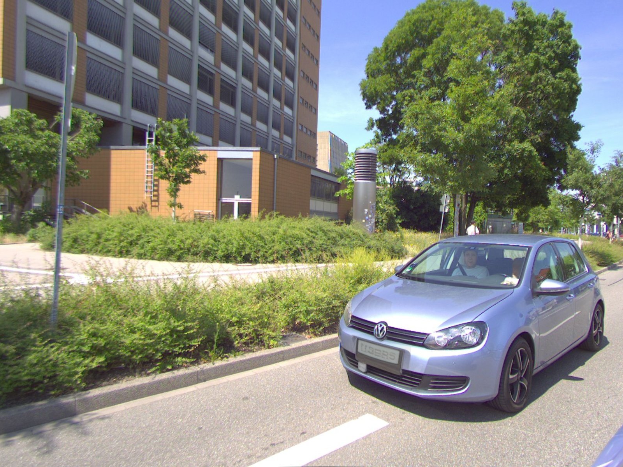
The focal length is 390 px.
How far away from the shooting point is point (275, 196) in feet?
72.6

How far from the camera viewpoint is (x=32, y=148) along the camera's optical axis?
17550mm

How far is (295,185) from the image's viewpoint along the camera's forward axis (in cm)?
2435

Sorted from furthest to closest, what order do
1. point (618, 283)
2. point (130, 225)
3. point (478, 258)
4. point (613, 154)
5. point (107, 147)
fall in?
1. point (613, 154)
2. point (107, 147)
3. point (130, 225)
4. point (618, 283)
5. point (478, 258)

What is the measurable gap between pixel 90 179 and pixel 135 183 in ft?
10.3

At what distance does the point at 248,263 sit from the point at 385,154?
26.6 metres

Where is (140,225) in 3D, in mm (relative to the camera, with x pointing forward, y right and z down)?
(13856, -5983, -285)

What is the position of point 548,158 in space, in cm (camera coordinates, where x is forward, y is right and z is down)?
(2835, 1789, -548)

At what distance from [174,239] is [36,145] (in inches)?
390

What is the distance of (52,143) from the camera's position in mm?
18941

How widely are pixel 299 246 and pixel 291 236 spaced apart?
70cm

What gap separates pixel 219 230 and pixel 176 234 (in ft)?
4.46

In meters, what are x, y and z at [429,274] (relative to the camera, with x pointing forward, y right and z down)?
(4.52, 1.40, 0.46)

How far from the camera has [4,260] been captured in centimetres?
1178

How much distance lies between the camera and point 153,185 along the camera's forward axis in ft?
73.1

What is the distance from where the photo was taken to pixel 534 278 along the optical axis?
427 cm

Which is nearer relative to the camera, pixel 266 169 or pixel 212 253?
pixel 212 253

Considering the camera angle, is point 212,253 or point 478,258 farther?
point 212,253

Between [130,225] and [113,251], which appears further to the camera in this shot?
[130,225]

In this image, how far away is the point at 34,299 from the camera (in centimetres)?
383

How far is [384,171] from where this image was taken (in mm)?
19523

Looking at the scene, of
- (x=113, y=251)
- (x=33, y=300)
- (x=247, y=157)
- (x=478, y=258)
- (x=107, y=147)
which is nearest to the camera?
(x=33, y=300)

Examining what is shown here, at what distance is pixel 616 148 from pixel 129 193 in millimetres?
30938
